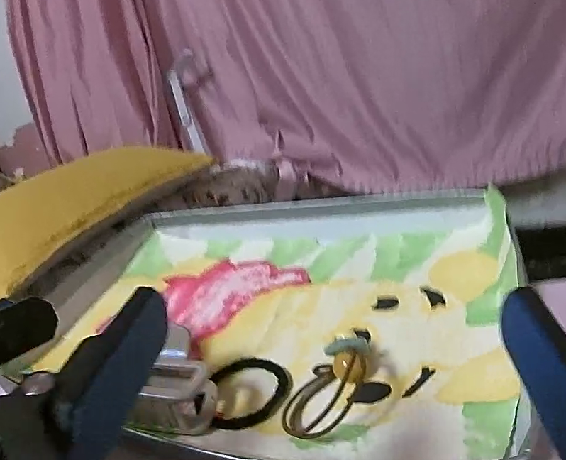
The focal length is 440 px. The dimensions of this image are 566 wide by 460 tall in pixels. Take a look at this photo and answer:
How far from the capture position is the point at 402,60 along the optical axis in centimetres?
114.8

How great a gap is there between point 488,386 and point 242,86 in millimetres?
1362

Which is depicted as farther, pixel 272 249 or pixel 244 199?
pixel 244 199

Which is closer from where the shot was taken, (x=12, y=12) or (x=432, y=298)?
(x=432, y=298)

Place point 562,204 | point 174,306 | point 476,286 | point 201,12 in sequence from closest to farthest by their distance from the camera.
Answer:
point 476,286 < point 174,306 < point 562,204 < point 201,12

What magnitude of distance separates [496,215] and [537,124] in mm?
1008

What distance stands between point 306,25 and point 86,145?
1193 mm

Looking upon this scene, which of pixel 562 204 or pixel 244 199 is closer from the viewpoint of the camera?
pixel 244 199

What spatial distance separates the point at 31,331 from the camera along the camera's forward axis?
5.77 inches

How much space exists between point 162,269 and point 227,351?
0.155 meters

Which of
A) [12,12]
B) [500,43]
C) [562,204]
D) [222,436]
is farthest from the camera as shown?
[12,12]

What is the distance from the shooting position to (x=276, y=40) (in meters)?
1.272

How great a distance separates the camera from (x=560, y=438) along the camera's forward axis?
0.071m

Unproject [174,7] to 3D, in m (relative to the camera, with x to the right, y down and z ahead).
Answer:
(-0.402, -0.762, 1.356)

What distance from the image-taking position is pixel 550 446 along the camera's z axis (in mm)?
160

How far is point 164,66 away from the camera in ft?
4.745

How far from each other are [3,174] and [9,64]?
2.142ft

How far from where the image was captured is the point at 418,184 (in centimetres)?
133.0

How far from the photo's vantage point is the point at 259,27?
1260 millimetres

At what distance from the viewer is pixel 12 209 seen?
0.700 metres

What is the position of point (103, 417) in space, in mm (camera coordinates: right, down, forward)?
(-38, 40, 80)

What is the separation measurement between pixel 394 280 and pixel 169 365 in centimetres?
17.2

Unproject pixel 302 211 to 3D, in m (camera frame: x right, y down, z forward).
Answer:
(0.018, -0.017, 0.402)
